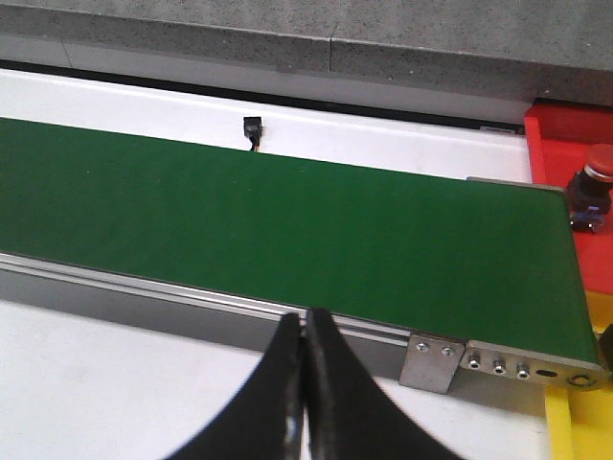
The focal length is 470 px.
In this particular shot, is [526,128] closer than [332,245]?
No

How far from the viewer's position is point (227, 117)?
22.63 inches

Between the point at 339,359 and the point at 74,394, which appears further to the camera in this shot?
the point at 74,394

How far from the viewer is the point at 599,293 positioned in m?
0.354

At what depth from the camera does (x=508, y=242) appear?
1.118 feet

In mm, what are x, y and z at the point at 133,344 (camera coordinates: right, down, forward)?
(-133, 98, 370)

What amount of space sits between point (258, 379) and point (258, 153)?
1.118 feet

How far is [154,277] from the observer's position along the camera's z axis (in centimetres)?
32.6

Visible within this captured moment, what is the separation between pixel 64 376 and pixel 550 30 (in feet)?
1.852

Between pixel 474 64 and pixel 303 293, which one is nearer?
pixel 303 293

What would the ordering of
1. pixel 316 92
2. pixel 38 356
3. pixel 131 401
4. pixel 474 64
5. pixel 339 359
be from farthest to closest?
pixel 316 92, pixel 474 64, pixel 38 356, pixel 131 401, pixel 339 359

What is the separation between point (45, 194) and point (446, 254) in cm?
31.9

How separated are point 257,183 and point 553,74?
31.6 centimetres

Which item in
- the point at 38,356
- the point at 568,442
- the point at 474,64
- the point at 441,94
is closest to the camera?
the point at 568,442

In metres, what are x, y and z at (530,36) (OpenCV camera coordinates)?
(0.237, -0.190, 0.498)

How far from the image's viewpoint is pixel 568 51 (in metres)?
0.477

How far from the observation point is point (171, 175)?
15.61 inches

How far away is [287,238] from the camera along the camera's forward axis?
1.140ft

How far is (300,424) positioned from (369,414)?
0.011 meters

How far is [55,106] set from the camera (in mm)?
599

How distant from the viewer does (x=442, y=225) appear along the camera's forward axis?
0.352 meters

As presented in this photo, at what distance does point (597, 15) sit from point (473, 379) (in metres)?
0.441

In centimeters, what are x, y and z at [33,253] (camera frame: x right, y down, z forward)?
(-19.6, 2.5, 34.5)
